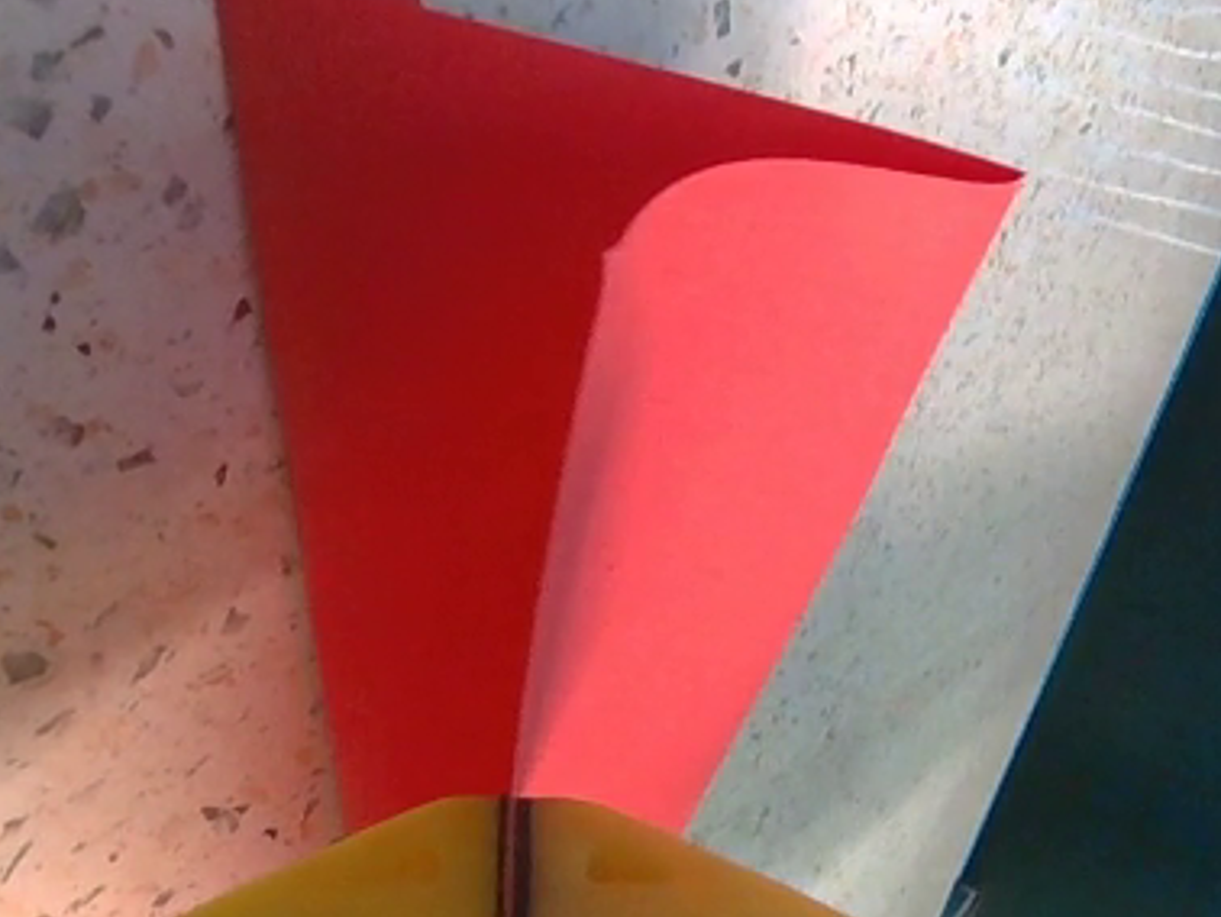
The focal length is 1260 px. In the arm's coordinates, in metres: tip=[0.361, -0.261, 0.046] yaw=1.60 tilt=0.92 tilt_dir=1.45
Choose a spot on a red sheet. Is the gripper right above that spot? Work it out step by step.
Red sheet: pixel (531, 343)
Going straight down, the gripper lands at: (204, 659)
Gap right in the image ≈ 0.007 m
Gap up in the image ≈ 0.041 m
Image right, in the arm's axes = (cos(yaw), sin(yaw)) = (cos(1.60), sin(1.60)) = (-0.029, 1.000)
Image up, in the arm's axes = (-sin(yaw), cos(yaw)) = (-1.000, -0.029)
Move = gap right × image right + gap up × image up = 0.007 × (-0.029, 1.000) + 0.041 × (-1.000, -0.029) = (-0.041, 0.006) m
Goal = tip + move = (0.361, -0.261) + (-0.041, 0.006) = (0.320, -0.255) m
Distance to move = √((-0.041)² + 0.006²) = 0.041 m
Lined up (within 0.02 m)? 0.041 ≥ 0.02, so no
